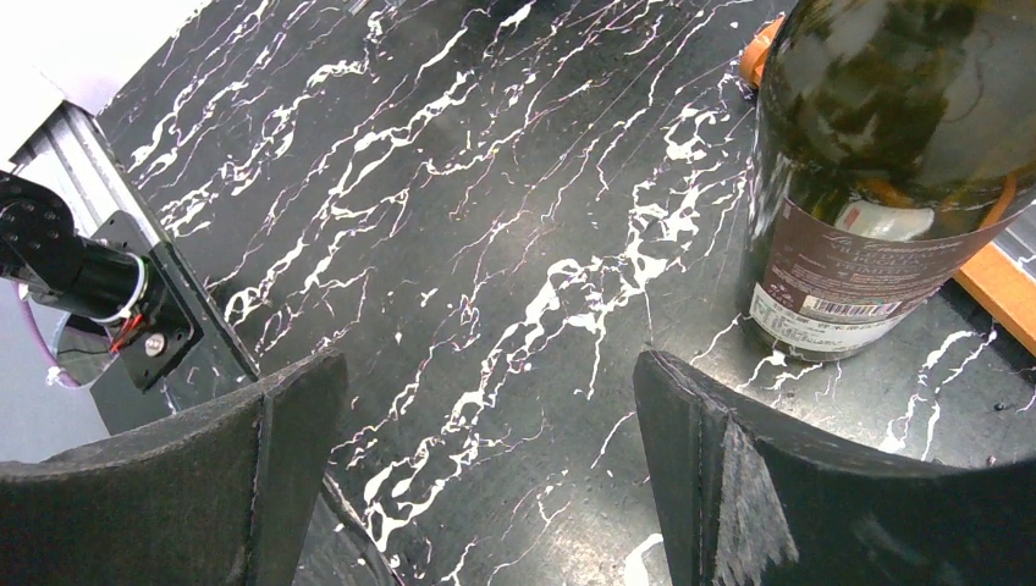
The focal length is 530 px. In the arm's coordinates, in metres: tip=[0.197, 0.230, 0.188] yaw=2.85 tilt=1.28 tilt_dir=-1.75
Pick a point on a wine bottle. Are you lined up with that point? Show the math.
Wine bottle: at (893, 171)
Spot straight below the gripper: (608, 437)
Gap right in the image ≈ 0.105 m
Gap up in the image ≈ 0.033 m
Image right, in the arm's axes = (cos(yaw), sin(yaw)) = (cos(2.85), sin(2.85)) = (-0.958, 0.287)
Image up, in the arm's axes = (-sin(yaw), cos(yaw)) = (-0.287, -0.958)
Move = gap right · image right + gap up · image up = 0.105 · (-0.958, 0.287) + 0.033 · (-0.287, -0.958) = (-0.110, -0.001) m
New position = tip + move = (0.197, 0.230) + (-0.110, -0.001) = (0.087, 0.229) m
Distance to move = √((-0.110)² + (-0.001)²) = 0.110 m
Lined up (within 0.02 m)? 0.110 ≥ 0.02, so no
